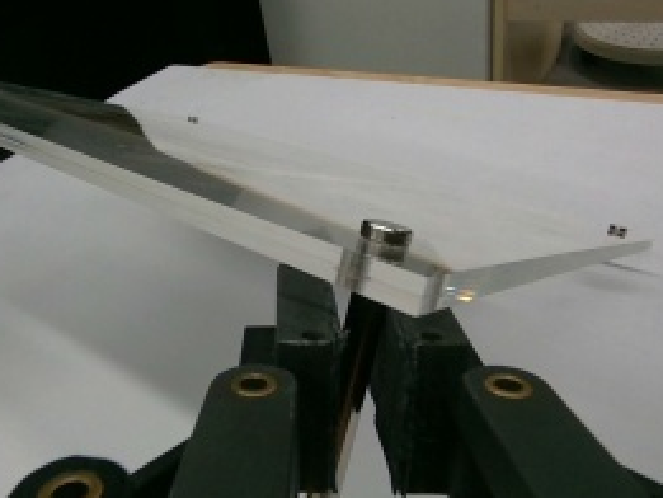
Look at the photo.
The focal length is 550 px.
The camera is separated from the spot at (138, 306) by 31.0 centimeters.
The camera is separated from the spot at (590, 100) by 41.0 centimeters.
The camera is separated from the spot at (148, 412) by 24.9 centimeters.
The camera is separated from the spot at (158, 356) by 27.6 centimeters.
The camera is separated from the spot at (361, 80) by 51.4 centimeters.
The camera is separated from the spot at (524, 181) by 34.5 centimeters.
